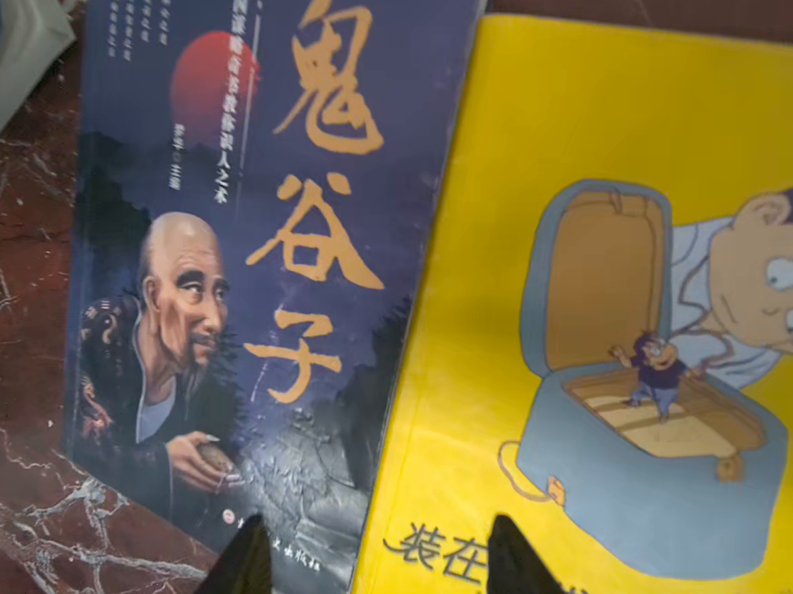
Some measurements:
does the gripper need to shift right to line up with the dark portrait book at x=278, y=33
no
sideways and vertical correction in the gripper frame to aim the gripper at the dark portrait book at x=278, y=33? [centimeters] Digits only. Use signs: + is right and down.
-3.2, -8.7
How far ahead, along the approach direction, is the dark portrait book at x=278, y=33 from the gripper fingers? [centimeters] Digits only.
10.1
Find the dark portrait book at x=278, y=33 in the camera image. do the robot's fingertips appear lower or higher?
lower
